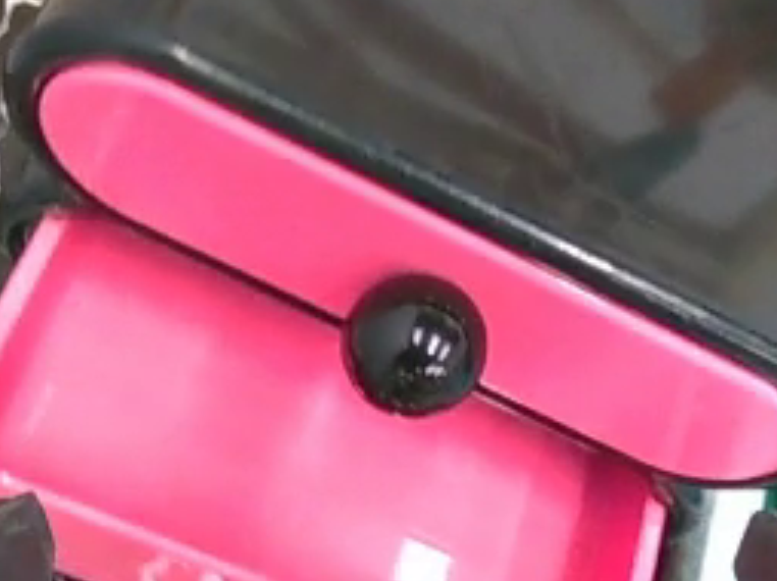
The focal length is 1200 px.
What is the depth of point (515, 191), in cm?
23.1
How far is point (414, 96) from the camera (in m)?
0.230
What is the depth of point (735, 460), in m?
0.277
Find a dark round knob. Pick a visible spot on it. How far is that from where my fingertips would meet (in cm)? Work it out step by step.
Where the fingertips would meet: pixel (402, 533), depth ≈ 14.9 cm
Dark round knob: pixel (417, 337), depth ≈ 24.0 cm
Forward = object depth - fingertip depth = 24.0 - 14.9 = 9.1 cm
Right of the fingertips ≈ 0.2 cm
Down from the fingertips ≈ -2.7 cm
Distance = sqrt(forward^2 + right^2 + down^2) = sqrt(9.1^2 + 0.2^2 + (-2.7)^2) = 9.5 cm
